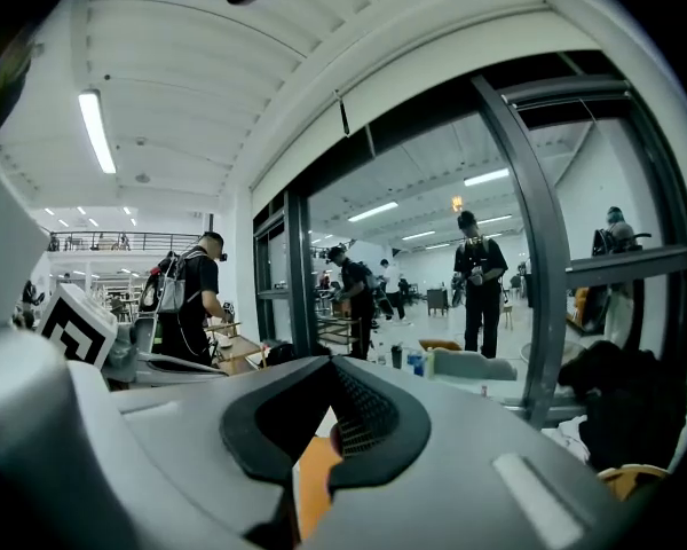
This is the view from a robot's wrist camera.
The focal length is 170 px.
Pixel (214, 187) lies at roughly 7.5 feet from the camera.
Looking through the camera, pixel (249, 226) is about 6.9 feet away.
When pixel (260, 144) and pixel (439, 350) are compared by distance to the camera, the closer is pixel (439, 350).
The depth at pixel (315, 307) is 5.3 feet.
